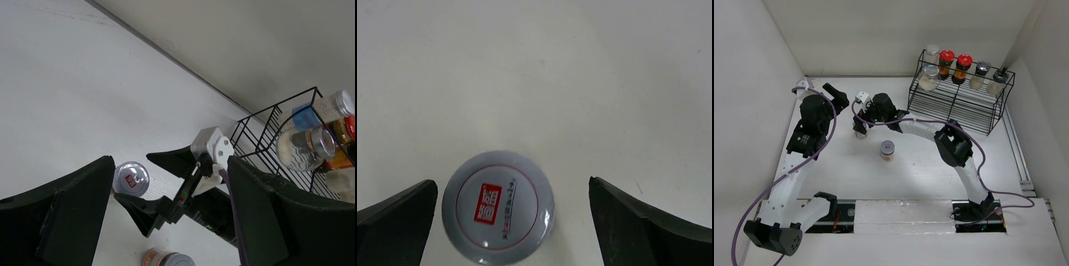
distance from camera to the white-lidded jar at pixel <498, 207>?
1. 0.23 meters 2. 0.08 meters 3. 0.14 meters
Answer: 3.
